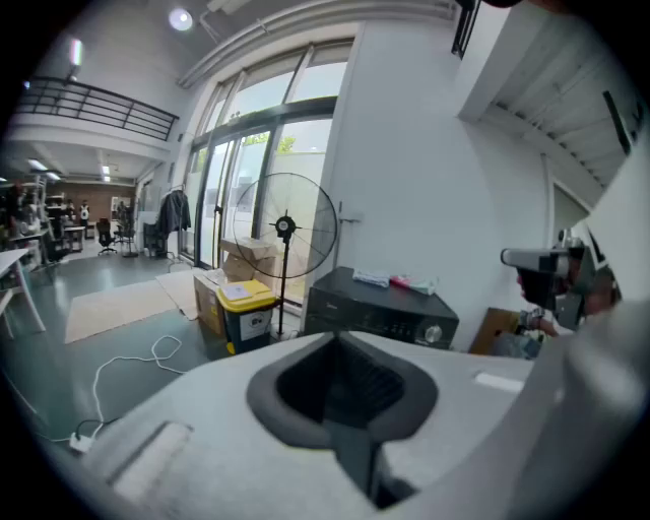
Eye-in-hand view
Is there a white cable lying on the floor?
Yes, a white cable is lying loosely on the floor.
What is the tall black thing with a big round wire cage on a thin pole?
A standing fan
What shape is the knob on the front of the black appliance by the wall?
The knob is round.
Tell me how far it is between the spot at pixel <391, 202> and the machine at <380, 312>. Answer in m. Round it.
0.93 metres
